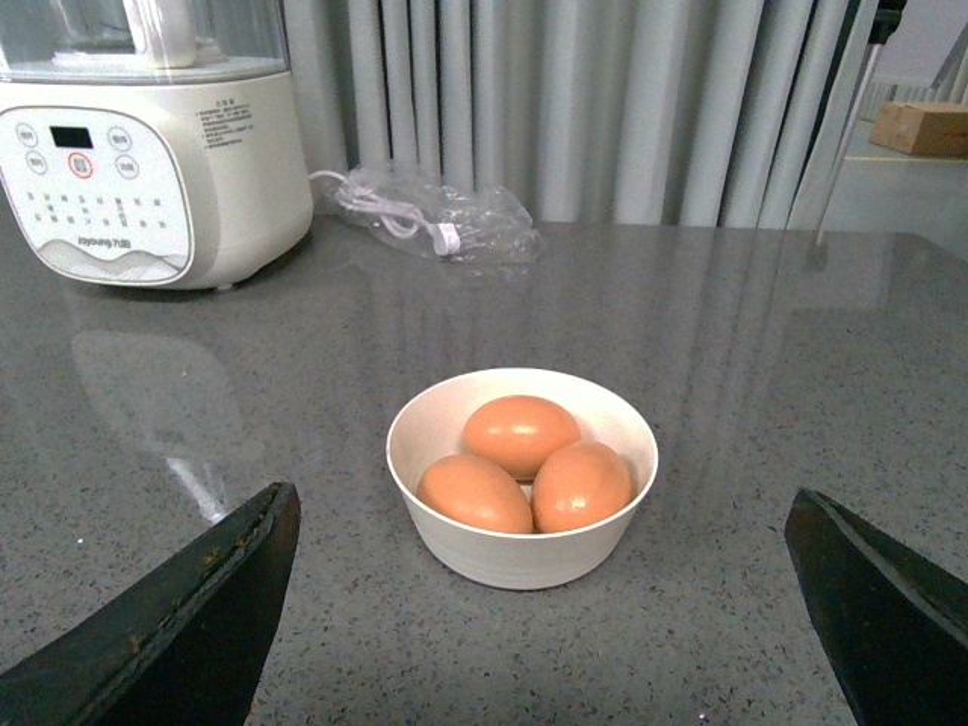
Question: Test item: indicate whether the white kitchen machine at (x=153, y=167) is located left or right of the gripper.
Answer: left

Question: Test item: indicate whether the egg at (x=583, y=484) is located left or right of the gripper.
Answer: right

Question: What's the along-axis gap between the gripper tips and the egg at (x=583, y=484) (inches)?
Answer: 4.5

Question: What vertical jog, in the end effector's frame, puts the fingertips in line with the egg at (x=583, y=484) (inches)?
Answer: 3.7 down

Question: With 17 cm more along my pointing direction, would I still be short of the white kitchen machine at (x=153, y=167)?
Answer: yes

